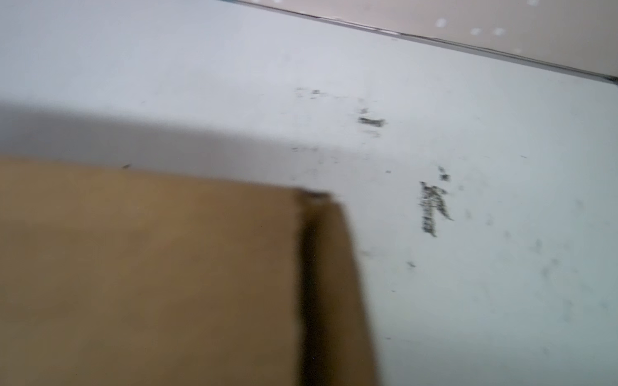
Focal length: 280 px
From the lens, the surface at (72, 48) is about 250 mm away.
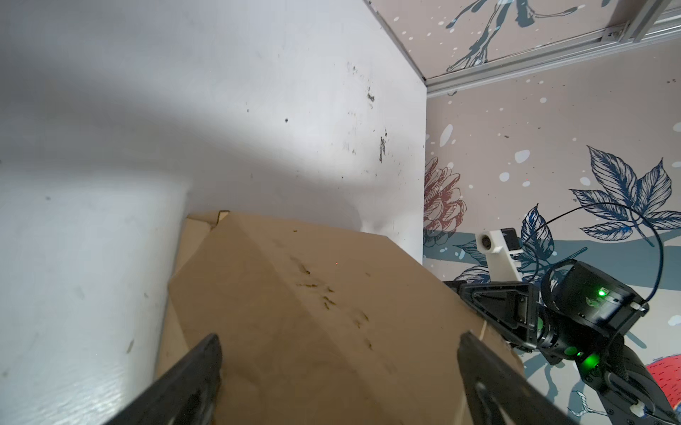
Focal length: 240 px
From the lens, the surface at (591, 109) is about 551 mm away.
